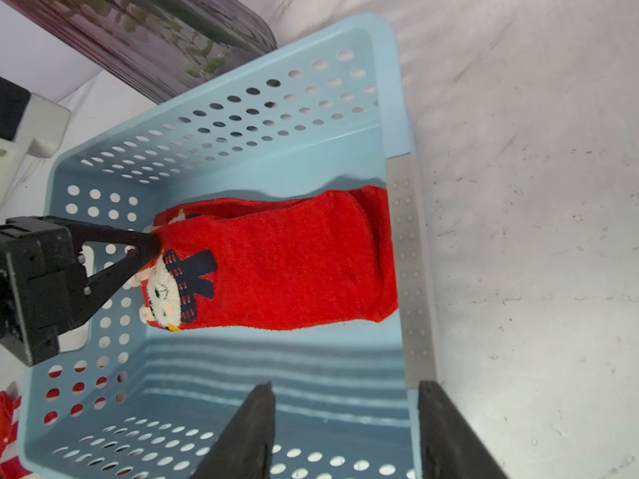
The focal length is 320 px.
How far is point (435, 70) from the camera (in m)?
0.217
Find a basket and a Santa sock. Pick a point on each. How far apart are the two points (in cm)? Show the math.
Basket: pixel (296, 127), depth ~ 22.9 cm
Santa sock: pixel (289, 264), depth ~ 22.9 cm
Gap across the image ~ 9.1 cm
Depth gap = 22.9 - 22.9 = 0.0 cm
Distance = sqrt(gap across the image**2 + depth gap**2) = sqrt(9.1**2 + 0.0**2) = 9.1 cm
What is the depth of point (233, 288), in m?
0.244
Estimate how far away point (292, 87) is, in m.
0.190
